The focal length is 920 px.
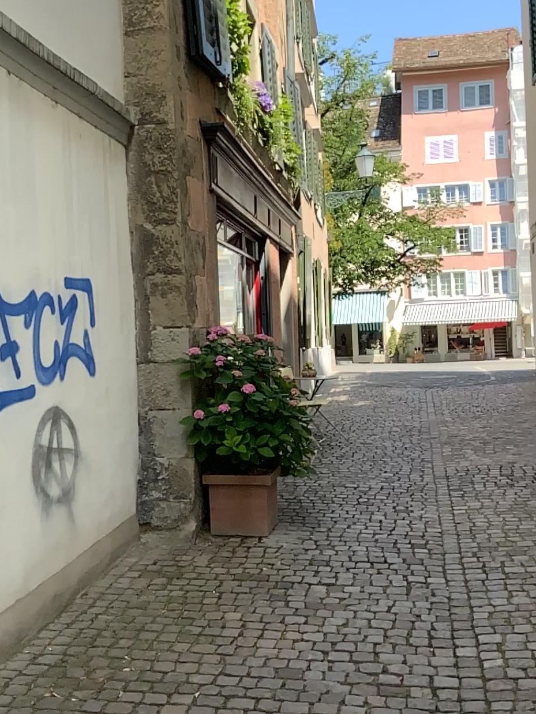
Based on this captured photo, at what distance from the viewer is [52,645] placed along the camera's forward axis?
161 inches

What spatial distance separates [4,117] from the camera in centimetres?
408

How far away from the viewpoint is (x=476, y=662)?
152 inches

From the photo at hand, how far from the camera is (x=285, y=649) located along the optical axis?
4.04 meters

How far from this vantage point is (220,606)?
4.61 m

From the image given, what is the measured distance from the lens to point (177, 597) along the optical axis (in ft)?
15.5

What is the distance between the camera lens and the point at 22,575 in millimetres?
4130

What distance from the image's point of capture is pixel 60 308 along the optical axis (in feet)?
15.3

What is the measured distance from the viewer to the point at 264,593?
189 inches
